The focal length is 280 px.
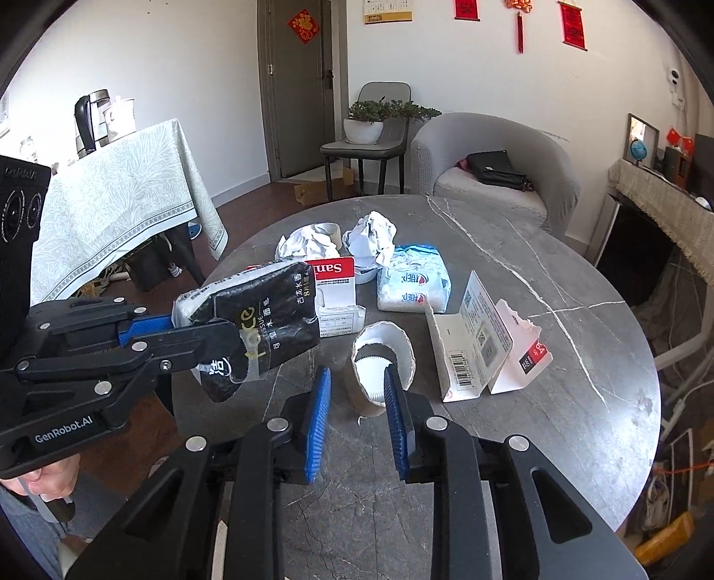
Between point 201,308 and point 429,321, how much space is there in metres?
0.145

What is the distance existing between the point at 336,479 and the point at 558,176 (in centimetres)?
117.4

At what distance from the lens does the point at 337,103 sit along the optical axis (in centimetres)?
235.0

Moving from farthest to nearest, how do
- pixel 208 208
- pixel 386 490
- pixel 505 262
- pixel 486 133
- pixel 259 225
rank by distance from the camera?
pixel 259 225, pixel 486 133, pixel 208 208, pixel 505 262, pixel 386 490

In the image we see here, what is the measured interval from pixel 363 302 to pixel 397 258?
0.166 feet

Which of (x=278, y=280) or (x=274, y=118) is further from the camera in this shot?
(x=274, y=118)

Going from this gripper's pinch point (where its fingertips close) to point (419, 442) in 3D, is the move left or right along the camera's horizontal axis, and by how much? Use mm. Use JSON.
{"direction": "right", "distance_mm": 18}

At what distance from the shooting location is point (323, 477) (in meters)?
0.122

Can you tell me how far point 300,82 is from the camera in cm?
191.4

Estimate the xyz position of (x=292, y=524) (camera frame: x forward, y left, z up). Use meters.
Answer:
(0.100, 0.032, -0.112)

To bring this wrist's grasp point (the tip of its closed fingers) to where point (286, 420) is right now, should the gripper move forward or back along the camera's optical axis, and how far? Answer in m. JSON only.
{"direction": "back", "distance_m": 0.051}

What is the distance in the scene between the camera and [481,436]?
0.440 feet

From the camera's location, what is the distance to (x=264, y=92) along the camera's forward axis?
1737 mm

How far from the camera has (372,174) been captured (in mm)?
1755

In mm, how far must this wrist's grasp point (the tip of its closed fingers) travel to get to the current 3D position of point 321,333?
72

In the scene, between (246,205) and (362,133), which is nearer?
(362,133)

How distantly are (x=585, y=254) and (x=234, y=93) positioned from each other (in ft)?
9.005

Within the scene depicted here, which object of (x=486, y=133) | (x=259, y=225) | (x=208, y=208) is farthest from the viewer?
(x=259, y=225)

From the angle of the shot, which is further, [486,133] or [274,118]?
[274,118]

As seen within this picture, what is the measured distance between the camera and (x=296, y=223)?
1.129 ft

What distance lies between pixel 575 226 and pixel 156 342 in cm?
184.4

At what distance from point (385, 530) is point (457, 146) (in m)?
1.465

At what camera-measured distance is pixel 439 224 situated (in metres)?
0.336

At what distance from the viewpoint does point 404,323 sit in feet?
0.675

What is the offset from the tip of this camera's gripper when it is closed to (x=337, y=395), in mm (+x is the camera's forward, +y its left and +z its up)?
(32, 13, -22)

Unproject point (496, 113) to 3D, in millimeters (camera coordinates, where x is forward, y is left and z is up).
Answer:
(1104, -779, 1041)

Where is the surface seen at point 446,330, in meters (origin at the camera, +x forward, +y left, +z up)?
(0.196, -0.067, -0.022)
